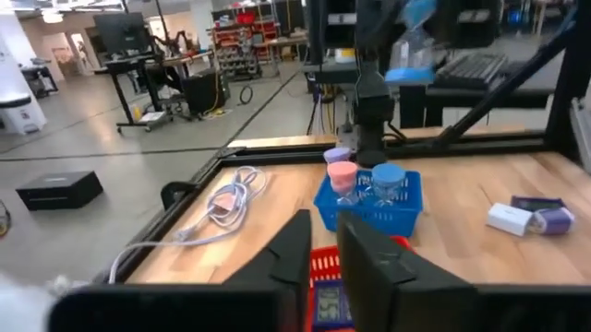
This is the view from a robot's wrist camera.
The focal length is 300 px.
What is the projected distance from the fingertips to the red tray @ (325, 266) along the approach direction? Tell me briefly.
0.199 metres ahead.
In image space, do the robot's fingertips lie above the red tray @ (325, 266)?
Yes.
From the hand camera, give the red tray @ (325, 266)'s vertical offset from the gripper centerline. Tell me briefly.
0.176 metres down relative to the gripper axis.
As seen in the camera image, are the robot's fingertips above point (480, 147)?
No.
